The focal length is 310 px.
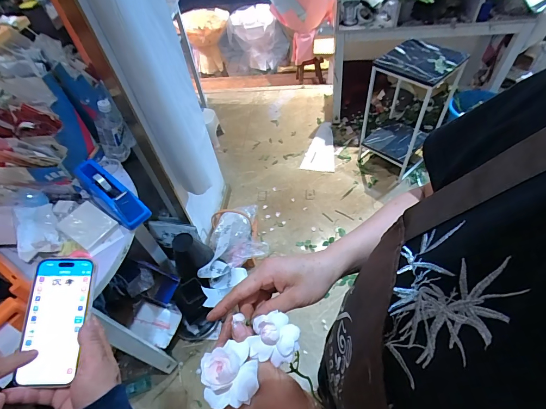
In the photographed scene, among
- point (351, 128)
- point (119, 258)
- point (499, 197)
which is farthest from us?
point (351, 128)

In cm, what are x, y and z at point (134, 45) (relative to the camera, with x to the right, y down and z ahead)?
(-34.8, -39.8, 76.7)

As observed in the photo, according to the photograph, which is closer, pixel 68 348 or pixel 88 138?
pixel 68 348

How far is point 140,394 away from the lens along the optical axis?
1.172 meters

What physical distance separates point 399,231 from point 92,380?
0.353 metres

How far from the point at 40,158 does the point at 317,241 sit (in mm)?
1148

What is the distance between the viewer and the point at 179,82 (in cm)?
109.3

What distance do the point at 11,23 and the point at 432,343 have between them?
160.5 centimetres

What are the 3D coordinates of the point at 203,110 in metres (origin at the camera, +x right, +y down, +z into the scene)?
(-0.427, -0.582, 1.888)

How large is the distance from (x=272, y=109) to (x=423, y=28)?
1.065 meters

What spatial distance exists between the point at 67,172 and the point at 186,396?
904mm

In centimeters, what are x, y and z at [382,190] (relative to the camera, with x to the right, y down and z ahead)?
(60.6, -8.0, 169.3)

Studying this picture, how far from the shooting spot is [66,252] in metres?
0.744

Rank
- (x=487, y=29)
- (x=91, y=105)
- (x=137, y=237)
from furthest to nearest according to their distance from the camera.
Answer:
(x=487, y=29) → (x=137, y=237) → (x=91, y=105)

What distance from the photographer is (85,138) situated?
0.903 meters

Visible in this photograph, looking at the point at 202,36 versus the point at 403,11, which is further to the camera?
the point at 202,36

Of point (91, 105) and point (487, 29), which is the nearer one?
point (91, 105)

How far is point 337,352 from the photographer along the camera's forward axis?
0.344 meters

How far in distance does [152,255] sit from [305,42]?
7.132ft

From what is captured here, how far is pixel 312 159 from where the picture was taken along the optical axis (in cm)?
189.8

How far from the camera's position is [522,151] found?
8.51 inches

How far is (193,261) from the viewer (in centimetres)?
130.2

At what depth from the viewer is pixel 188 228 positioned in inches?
50.33
